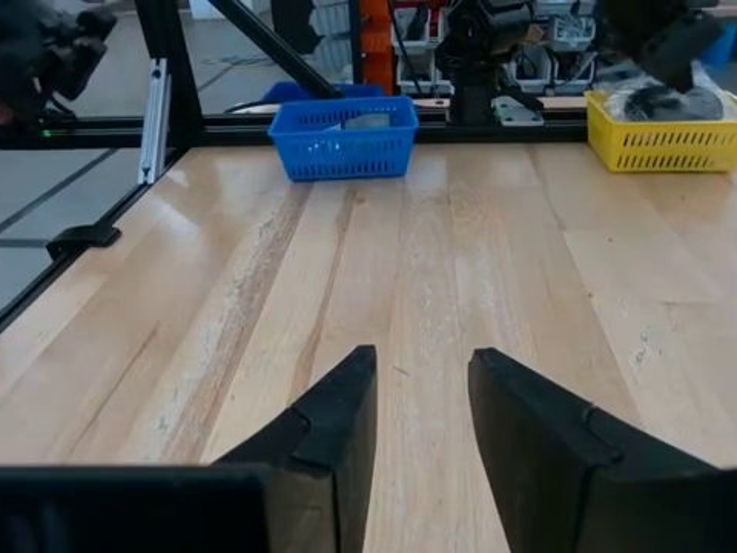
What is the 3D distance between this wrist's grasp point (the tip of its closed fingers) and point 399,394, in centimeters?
19.0

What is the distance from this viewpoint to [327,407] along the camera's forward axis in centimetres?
7.5

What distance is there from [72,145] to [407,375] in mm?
590

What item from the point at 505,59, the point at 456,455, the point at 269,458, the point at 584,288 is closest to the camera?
the point at 269,458

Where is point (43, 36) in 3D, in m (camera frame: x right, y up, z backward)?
(-0.229, 0.169, -0.356)

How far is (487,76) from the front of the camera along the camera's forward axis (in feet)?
1.904

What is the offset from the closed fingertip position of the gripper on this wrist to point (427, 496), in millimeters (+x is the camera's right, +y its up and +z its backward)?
(17, -86, -129)

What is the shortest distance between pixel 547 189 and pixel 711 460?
1.017ft

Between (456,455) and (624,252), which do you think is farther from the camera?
(624,252)

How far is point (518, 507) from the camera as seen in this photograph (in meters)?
0.080

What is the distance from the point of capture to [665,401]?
277 mm

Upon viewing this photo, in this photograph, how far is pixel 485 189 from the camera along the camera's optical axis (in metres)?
0.506

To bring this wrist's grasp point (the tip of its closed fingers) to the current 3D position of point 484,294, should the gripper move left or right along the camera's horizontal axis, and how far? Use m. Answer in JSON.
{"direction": "right", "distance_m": 0.074}

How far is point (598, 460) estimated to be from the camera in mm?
60

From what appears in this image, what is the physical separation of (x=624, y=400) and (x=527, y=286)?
11.4 cm

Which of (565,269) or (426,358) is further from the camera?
(565,269)

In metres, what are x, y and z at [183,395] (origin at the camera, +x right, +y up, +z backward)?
(-0.110, -0.071, -0.299)

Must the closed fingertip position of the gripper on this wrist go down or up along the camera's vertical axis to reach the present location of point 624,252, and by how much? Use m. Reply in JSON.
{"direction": "up", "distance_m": 0.039}

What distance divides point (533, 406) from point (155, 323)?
33.1 cm

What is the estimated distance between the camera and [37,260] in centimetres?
44.8

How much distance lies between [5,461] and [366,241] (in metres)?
0.286

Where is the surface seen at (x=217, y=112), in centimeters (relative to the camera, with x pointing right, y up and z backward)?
(-20.0, 21.7, -66.8)

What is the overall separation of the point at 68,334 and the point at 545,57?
81.00 inches

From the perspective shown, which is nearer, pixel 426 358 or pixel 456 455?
pixel 456 455

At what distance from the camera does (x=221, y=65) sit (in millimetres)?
3964

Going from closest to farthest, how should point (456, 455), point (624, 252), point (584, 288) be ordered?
point (456, 455) < point (584, 288) < point (624, 252)

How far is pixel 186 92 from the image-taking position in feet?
2.004
